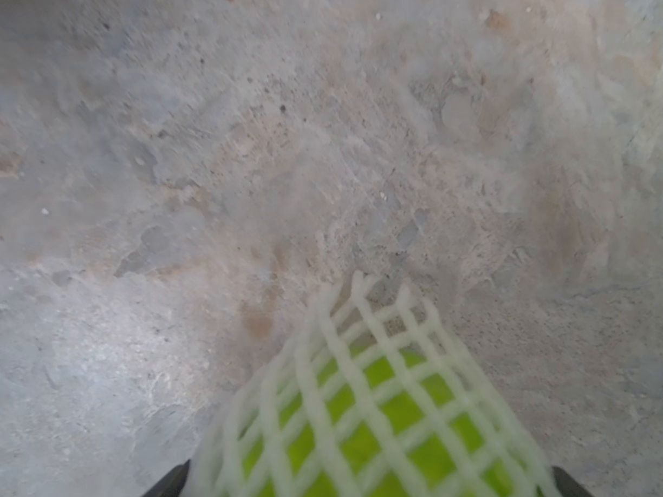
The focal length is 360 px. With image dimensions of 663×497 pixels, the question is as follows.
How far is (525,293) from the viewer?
0.127m

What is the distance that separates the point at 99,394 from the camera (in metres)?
0.121

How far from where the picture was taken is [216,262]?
0.406 feet

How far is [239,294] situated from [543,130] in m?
0.120

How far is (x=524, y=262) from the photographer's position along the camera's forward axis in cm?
12.7

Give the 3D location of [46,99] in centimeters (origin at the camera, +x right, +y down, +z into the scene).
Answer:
(-8.5, -4.1, 12.2)

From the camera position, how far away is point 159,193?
0.405 feet

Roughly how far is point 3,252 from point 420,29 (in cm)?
14.8

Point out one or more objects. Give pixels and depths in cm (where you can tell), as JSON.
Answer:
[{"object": "custard apple", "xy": [368, 437]}, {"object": "worktop", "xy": [86, 155], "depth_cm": 12.3}, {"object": "white foam net", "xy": [368, 318]}]

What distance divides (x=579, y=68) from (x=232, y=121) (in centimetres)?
12.5

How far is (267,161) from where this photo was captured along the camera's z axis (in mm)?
125

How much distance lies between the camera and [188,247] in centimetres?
12.3

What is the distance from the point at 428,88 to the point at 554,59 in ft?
0.161

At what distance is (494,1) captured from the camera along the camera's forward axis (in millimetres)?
128

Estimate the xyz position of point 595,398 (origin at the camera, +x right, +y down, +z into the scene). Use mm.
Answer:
(101, 54, 127)
